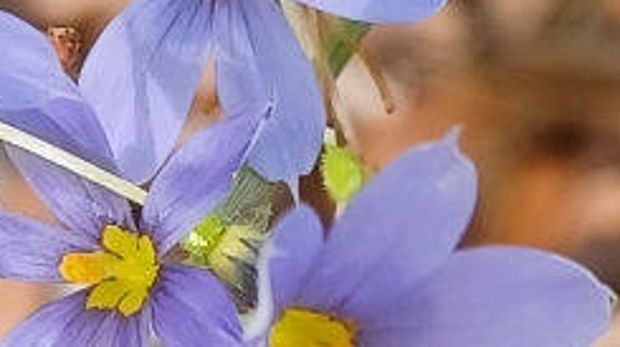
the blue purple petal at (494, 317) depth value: 9 cm
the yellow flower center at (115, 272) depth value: 10 cm
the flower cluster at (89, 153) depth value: 10 cm
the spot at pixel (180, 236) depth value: 10 cm
